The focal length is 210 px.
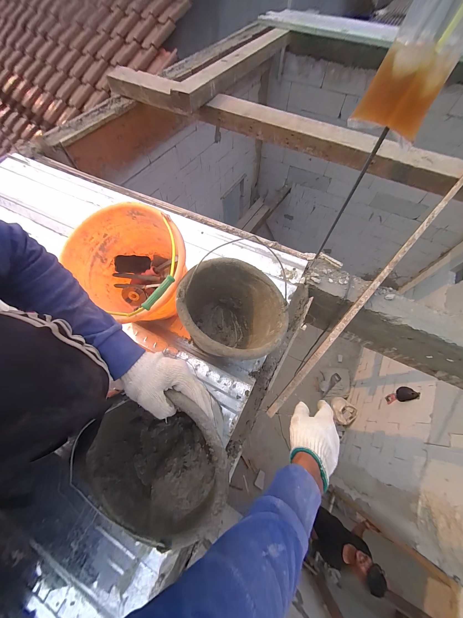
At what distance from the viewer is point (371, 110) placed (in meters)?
0.33

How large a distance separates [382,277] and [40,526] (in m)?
1.03

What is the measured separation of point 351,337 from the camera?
81.5 centimetres

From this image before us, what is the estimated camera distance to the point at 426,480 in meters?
1.63

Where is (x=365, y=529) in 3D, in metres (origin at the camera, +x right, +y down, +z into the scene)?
(1.204, 1.976, 1.883)

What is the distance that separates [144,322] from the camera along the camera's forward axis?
61.8 cm

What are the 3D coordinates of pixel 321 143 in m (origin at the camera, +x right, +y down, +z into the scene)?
(0.426, -0.787, 0.999)

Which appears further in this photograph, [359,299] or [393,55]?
[359,299]

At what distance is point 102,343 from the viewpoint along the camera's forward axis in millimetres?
319

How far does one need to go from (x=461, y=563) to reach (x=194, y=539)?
200.7 cm

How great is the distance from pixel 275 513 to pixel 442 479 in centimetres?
218.4

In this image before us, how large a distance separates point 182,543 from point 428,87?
0.74 m

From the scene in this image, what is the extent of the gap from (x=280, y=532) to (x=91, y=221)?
2.222ft

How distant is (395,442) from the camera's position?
202.2cm

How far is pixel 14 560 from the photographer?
41.9 cm

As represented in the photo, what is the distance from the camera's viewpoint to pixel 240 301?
61.9 cm

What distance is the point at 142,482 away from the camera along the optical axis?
41.1 cm

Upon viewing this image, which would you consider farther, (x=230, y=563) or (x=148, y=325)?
(x=148, y=325)

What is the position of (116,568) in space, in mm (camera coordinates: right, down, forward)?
(-214, 484, 392)

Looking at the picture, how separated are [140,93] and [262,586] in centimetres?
193.8

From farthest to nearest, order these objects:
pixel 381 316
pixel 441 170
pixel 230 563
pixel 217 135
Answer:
pixel 217 135
pixel 441 170
pixel 381 316
pixel 230 563

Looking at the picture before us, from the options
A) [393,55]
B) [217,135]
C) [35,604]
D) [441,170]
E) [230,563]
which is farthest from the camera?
[217,135]

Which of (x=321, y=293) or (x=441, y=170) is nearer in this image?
(x=321, y=293)
